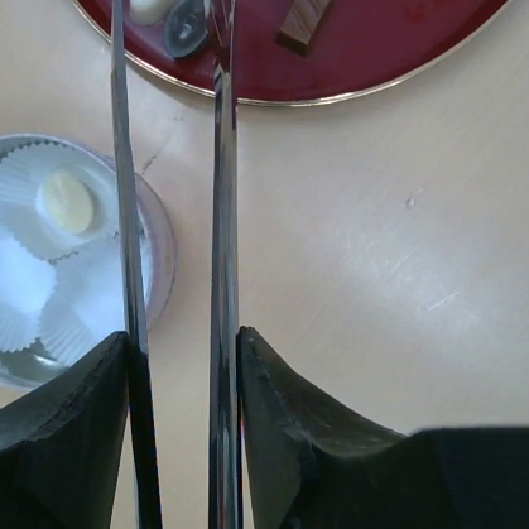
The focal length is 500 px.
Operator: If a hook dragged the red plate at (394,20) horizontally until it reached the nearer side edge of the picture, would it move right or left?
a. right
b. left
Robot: a. right
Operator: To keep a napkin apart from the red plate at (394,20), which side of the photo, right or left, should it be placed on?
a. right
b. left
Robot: b. left
